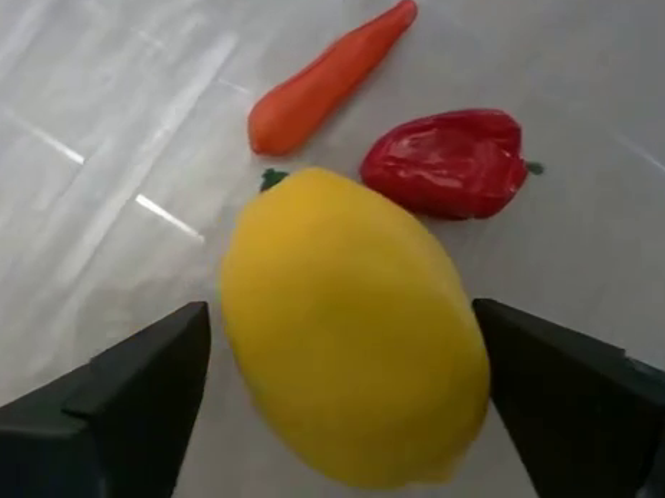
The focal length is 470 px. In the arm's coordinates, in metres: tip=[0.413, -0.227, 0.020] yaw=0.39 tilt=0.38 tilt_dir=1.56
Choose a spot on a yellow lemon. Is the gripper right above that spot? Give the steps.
Yellow lemon: at (355, 326)
Where the gripper would land: (336, 325)
Offset right in the picture ≈ -0.004 m
Offset up in the picture ≈ 0.005 m
Picture right, in the arm's axes = (cos(yaw), sin(yaw)) = (cos(0.39), sin(0.39)) = (0.925, 0.380)
Picture up, in the arm's axes = (-sin(yaw), cos(yaw)) = (-0.380, 0.925)
Move = offset right × picture right + offset up × picture up = -0.004 × (0.925, 0.380) + 0.005 × (-0.380, 0.925) = (-0.006, 0.003) m
New position = tip + move = (0.413, -0.227) + (-0.006, 0.003) = (0.407, -0.224) m
Length of the move = √((-0.006)² + 0.003²) = 0.007 m
Lined up (within 0.02 m)? 0.007 < 0.02, so yes
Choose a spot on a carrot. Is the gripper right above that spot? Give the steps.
Carrot: at (328, 79)
Where the gripper would land: (336, 325)
Offset right in the picture ≈ 0.000 m
Offset up in the picture ≈ 0.060 m
Picture right, in the arm's axes = (cos(yaw), sin(yaw)) = (cos(0.39), sin(0.39)) = (0.925, 0.380)
Picture up, in the arm's axes = (-sin(yaw), cos(yaw)) = (-0.380, 0.925)
Move = offset right × picture right + offset up × picture up = 0.000 × (0.925, 0.380) + 0.060 × (-0.380, 0.925) = (-0.023, 0.056) m
New position = tip + move = (0.413, -0.227) + (-0.023, 0.056) = (0.390, -0.171) m
Length of the move = √((-0.023)² + 0.056²) = 0.061 m
Lined up (within 0.02 m)? 0.061 ≥ 0.02, so no
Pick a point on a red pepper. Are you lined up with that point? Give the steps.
Red pepper: at (445, 162)
Where the gripper would land: (336, 325)
Offset right in the picture ≈ 0.024 m
Offset up in the picture ≈ 0.038 m
Picture right, in the arm's axes = (cos(yaw), sin(yaw)) = (cos(0.39), sin(0.39)) = (0.925, 0.380)
Picture up, in the arm's axes = (-sin(yaw), cos(yaw)) = (-0.380, 0.925)
Move = offset right × picture right + offset up × picture up = 0.024 × (0.925, 0.380) + 0.038 × (-0.380, 0.925) = (0.008, 0.044) m
New position = tip + move = (0.413, -0.227) + (0.008, 0.044) = (0.421, -0.183) m
Length of the move = √(0.008² + 0.044²) = 0.045 m
Lined up (within 0.02 m)? 0.045 ≥ 0.02, so no
